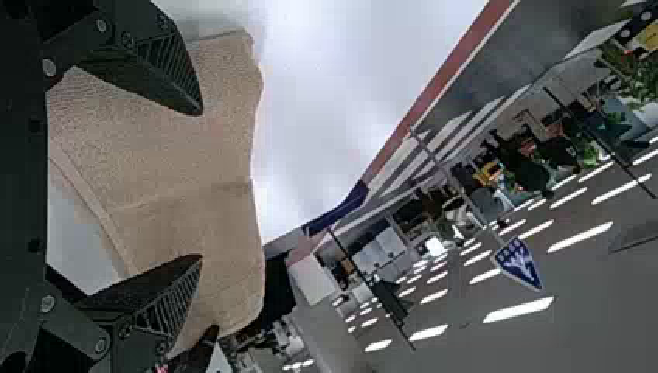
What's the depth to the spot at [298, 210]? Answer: about 0.79 metres
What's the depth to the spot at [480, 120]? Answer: about 5.46 metres
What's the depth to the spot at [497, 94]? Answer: about 4.69 metres
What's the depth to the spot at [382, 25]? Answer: about 0.37 metres
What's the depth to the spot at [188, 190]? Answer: about 0.36 metres
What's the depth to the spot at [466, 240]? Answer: about 8.60 metres
